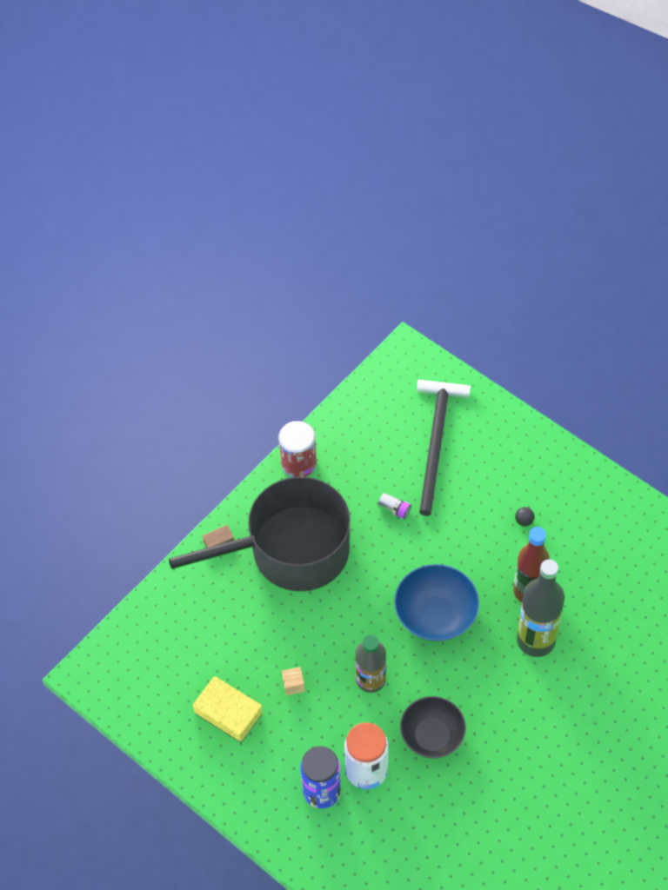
i need the depth for the can seen at (297, 449)
Answer:
Approx. 3.41 meters
Point (589, 266) is less than 2.5 meters from camera, true?
Answer:
No
Depth reading at the block seen at (293, 680)?
Answer:
Approx. 3.22 meters
